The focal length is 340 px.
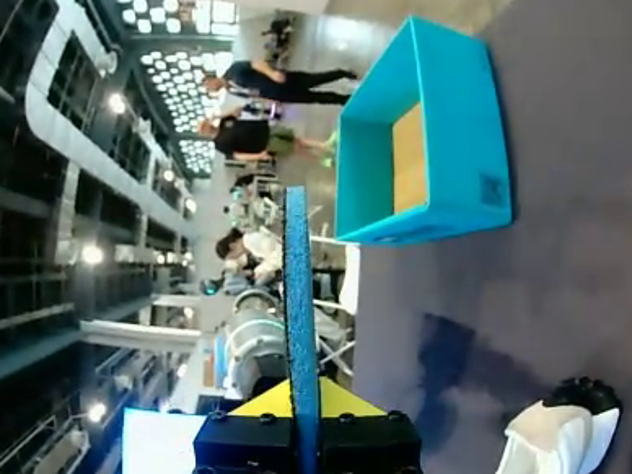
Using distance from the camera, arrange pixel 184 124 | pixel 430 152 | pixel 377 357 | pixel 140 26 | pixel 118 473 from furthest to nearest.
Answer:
pixel 184 124
pixel 140 26
pixel 118 473
pixel 377 357
pixel 430 152

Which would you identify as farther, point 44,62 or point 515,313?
point 44,62

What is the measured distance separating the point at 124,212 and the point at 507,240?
784.1 cm

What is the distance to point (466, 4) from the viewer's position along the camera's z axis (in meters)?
1.55

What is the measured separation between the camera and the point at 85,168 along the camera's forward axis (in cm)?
534.0

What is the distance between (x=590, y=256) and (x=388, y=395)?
563mm

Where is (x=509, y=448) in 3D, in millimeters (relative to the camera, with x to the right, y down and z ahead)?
(192, 205, 251)

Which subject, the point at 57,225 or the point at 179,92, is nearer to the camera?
the point at 57,225

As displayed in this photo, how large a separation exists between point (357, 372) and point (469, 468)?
1.737 feet

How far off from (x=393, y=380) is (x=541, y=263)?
0.46 m

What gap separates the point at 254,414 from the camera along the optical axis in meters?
0.09

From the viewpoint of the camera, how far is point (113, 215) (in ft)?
21.42

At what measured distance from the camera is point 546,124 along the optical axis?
1.128 feet

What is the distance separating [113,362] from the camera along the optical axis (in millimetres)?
5886

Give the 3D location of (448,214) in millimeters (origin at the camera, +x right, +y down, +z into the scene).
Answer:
(160, -29, 392)

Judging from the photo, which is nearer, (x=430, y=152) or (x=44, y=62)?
(x=430, y=152)

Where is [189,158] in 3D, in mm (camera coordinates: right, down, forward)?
(-2800, -1768, 7167)

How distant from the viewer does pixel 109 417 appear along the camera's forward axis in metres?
5.23

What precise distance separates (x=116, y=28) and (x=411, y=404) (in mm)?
8090

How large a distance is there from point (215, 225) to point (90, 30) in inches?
191.77

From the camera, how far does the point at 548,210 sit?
34.6cm

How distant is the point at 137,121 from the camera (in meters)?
6.58

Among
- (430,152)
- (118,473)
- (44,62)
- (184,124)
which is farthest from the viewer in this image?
(184,124)
